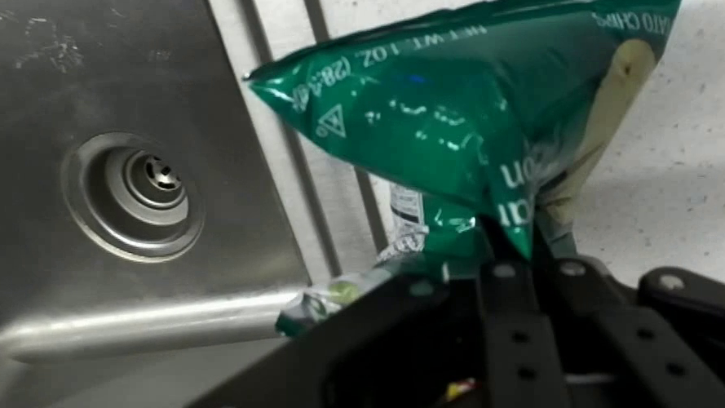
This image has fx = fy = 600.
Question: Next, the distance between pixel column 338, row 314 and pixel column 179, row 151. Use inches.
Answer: 14.8 inches

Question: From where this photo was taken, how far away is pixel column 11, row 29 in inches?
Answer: 17.0 inches

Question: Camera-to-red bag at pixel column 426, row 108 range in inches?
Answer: can't see any red bag

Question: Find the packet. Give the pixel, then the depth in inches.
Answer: column 431, row 104, 4.8 inches

